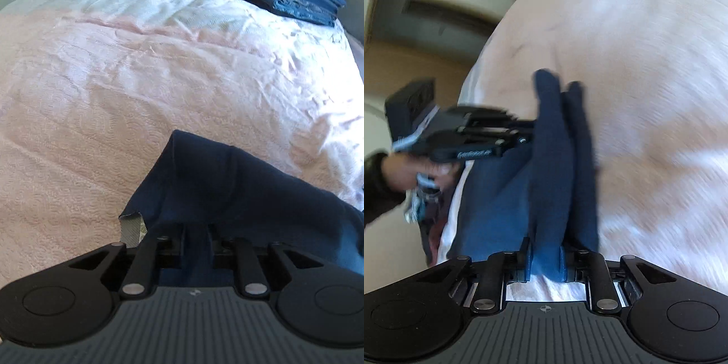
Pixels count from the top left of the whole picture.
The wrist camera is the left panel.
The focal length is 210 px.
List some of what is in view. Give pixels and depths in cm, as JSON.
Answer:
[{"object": "navy garment", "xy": [227, 190], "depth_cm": 14.6}, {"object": "pink bedcover", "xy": [86, 112], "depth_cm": 20.1}]

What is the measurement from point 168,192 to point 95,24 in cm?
37.2

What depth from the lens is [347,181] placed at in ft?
0.62

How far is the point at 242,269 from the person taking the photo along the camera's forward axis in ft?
0.23

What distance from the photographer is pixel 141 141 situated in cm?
19.6

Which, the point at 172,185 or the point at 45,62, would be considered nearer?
the point at 172,185

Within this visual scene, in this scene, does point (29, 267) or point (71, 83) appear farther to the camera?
point (71, 83)

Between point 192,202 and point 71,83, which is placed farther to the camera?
point 71,83

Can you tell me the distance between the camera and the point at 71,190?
0.17m

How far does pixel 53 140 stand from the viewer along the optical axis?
0.18 meters

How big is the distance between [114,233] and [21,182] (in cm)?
11.5

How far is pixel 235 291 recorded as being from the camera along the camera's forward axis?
2.37 inches

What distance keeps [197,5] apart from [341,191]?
1.524 ft

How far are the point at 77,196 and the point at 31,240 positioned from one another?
6.5cm

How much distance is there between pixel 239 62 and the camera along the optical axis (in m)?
0.24

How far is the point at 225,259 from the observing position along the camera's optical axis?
0.298ft

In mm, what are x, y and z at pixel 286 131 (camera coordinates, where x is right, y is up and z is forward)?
(119, 58, 212)

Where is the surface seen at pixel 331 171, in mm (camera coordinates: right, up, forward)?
(170, 12, 194)
